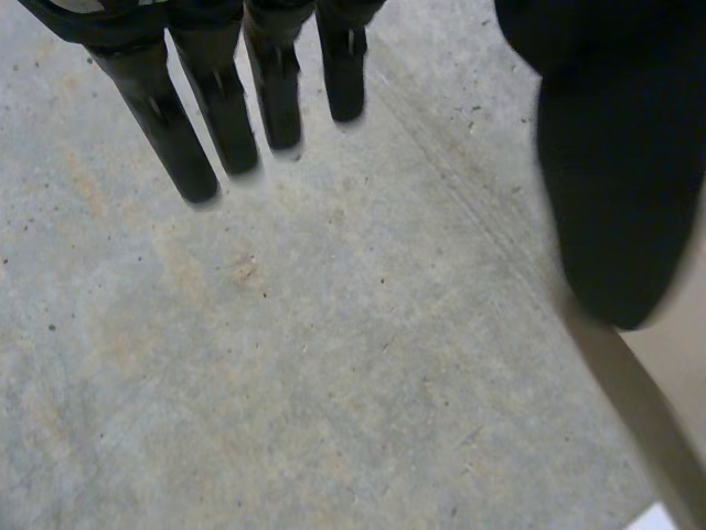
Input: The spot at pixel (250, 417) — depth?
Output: 41.9 centimeters
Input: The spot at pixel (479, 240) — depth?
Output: 46.7 centimeters
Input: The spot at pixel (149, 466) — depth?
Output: 40.7 centimeters
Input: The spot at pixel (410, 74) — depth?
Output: 52.0 centimeters
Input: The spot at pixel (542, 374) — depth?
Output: 43.1 centimeters
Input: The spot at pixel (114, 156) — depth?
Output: 48.9 centimeters
